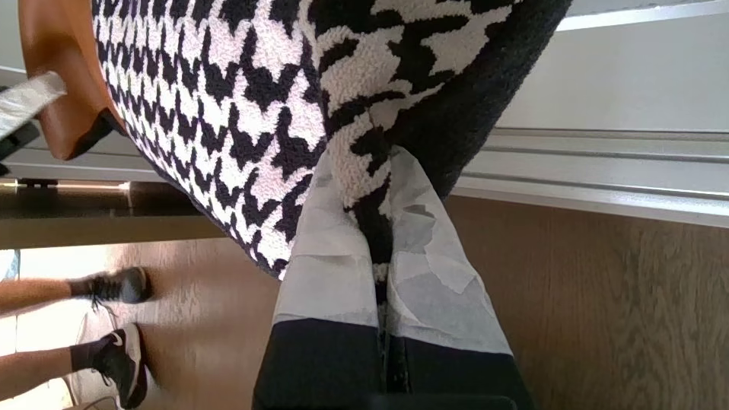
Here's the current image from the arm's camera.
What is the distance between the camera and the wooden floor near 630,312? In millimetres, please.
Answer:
704mm.
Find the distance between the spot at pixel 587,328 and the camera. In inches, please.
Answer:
28.8in.
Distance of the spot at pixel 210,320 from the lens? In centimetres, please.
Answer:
134.1cm.
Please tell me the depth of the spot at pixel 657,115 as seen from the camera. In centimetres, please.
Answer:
61.5cm.
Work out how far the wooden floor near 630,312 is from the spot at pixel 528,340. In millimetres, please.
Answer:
146mm.
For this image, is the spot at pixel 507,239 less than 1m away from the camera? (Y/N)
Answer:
Y.
